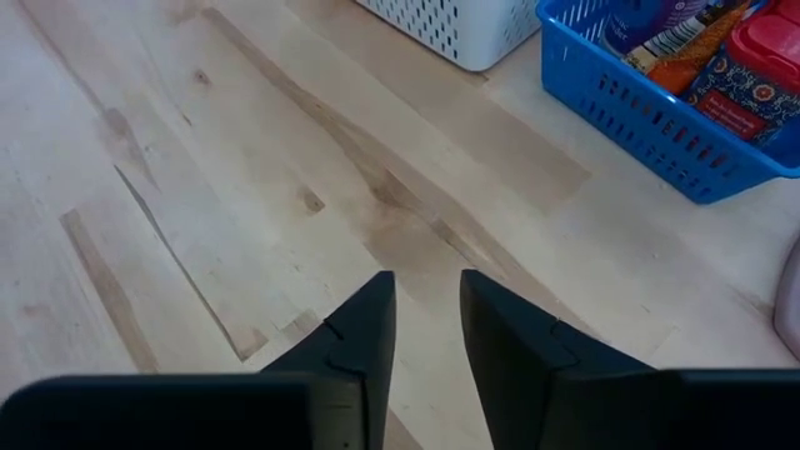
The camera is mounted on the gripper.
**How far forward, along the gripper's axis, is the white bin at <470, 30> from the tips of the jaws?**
That'd be 0.180 m.

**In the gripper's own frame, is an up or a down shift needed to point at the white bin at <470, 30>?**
It's up in the gripper's frame.

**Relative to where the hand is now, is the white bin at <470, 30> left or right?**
That's right.

